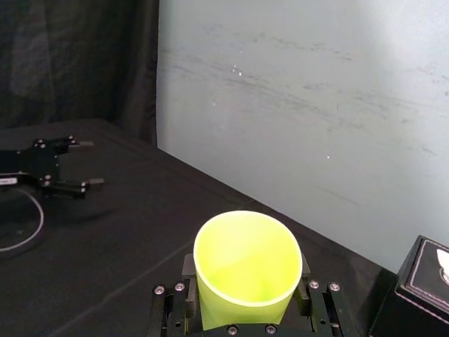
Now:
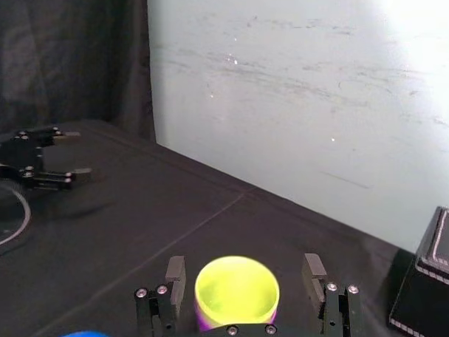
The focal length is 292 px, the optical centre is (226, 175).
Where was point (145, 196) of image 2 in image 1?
[149, 203]
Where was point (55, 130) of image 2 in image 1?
[71, 139]
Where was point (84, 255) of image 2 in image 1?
[94, 259]
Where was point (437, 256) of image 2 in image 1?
[414, 284]
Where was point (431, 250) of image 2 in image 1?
[410, 277]
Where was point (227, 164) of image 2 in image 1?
[224, 170]
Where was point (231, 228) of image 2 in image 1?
hidden
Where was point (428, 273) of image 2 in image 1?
[405, 298]
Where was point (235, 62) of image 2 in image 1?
[239, 74]
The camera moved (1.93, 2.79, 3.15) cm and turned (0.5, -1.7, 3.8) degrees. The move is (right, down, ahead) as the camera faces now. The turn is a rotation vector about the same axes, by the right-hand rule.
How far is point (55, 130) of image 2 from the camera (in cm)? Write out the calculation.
Match in image 1: (71, 139)
Lens distortion: small
With the camera's turn undone = (71, 139) rotated by (-0.5, 1.7, -3.8) degrees = (80, 152)
Parallax in x = 80 - 55 = 25 px
Pixels from centre = 80 - 226 = -146 px
Depth = (focal length * move right - pixels from centre * move ahead) / parallax = (292 * 1.93 - (-146) * 3.15) / 25 = (563.56 - (-459.9)) / 25 = 1023.46 / 25 = 40.9 cm
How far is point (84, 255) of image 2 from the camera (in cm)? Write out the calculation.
Match in image 1: (94, 259)
Lens distortion: small
With the camera's turn undone = (94, 259) rotated by (-0.5, 1.7, -3.8) degrees = (110, 269)
Parallax in x = 110 - 84 = 26 px
Pixels from centre = 110 - 226 = -116 px
Depth = (focal length * move right - pixels from centre * move ahead) / parallax = (292 * 1.93 - (-116) * 3.15) / 26 = (563.56 - (-365.4)) / 26 = 928.96 / 26 = 35.7 cm
